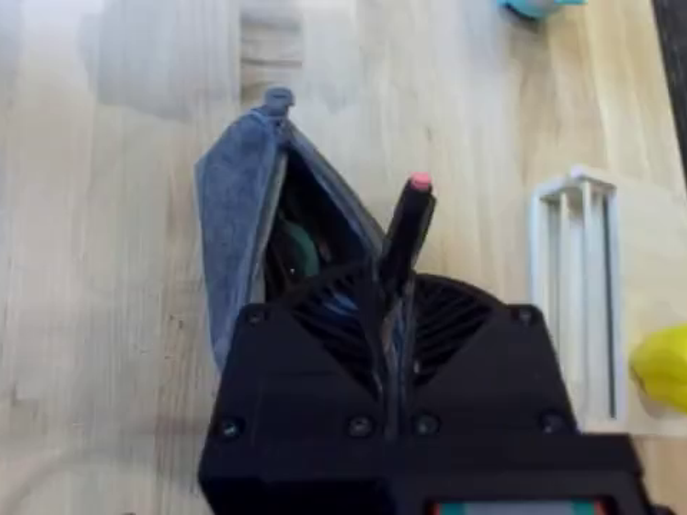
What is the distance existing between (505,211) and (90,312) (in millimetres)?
307

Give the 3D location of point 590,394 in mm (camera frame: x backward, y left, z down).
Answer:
(-358, -175, 97)

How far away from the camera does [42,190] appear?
1.121 ft

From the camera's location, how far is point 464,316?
0.16 meters

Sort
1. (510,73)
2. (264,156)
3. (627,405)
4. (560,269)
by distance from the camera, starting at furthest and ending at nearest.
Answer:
1. (510,73)
2. (560,269)
3. (627,405)
4. (264,156)

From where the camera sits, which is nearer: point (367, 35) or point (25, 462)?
point (25, 462)

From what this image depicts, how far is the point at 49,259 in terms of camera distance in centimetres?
33.4

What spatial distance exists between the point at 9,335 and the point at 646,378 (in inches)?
15.47

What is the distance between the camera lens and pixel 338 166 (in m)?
0.39

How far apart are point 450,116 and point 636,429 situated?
27.2cm

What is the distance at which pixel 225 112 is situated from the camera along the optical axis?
38.1 cm

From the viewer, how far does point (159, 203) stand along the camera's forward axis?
1.170ft

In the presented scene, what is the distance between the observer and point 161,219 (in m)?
0.35

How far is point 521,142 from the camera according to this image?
1.439ft

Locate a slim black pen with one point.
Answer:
(404,235)

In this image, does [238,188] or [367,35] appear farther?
[367,35]

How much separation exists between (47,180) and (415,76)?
27.7cm

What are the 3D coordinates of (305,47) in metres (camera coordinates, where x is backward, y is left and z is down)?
(-0.409, 0.029, -0.164)
